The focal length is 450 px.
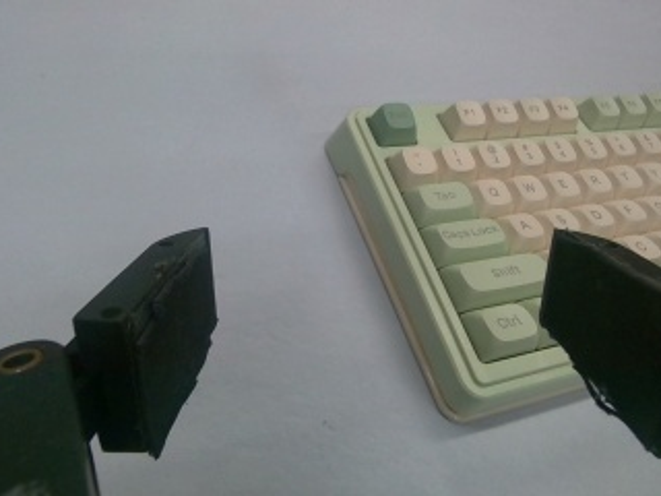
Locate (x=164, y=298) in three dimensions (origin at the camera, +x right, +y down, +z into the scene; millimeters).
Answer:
(-26, 8, 71)

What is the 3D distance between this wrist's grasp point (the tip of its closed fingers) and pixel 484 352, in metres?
0.064

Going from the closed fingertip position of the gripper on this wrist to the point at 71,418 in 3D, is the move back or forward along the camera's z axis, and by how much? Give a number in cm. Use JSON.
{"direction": "back", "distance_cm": 6.0}

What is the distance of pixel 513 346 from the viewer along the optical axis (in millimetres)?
148

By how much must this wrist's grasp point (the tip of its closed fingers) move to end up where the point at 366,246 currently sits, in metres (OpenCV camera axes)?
(0.006, -0.002, 0.089)

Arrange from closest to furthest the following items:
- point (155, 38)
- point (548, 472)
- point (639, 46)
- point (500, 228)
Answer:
point (548, 472) < point (500, 228) < point (155, 38) < point (639, 46)

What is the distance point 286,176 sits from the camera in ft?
0.727

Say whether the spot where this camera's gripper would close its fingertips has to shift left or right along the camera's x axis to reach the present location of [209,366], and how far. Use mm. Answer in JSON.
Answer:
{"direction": "left", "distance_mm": 52}

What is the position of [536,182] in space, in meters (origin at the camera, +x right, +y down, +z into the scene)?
(0.090, -0.029, 0.196)

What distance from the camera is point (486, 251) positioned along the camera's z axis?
0.558 feet

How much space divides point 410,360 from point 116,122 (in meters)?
0.184

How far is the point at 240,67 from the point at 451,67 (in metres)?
0.147

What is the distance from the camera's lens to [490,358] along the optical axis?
0.486 ft

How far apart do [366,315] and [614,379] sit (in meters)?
0.106

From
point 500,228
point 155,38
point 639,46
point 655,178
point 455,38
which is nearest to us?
point 500,228

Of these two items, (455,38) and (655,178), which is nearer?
(655,178)

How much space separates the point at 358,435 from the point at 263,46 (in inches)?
9.78

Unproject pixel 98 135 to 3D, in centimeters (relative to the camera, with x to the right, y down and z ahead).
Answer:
(-11.4, -5.5, 22.0)

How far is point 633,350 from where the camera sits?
0.074m

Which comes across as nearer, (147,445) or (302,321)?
(147,445)

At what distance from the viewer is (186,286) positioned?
8.0 centimetres

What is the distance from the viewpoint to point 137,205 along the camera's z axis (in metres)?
0.196

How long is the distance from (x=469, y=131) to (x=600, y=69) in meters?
0.221

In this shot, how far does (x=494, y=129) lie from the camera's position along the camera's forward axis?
8.45 inches

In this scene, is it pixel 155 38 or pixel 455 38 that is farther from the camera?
pixel 455 38

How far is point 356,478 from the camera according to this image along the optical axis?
5.51 inches

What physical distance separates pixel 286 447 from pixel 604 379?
9.7 cm
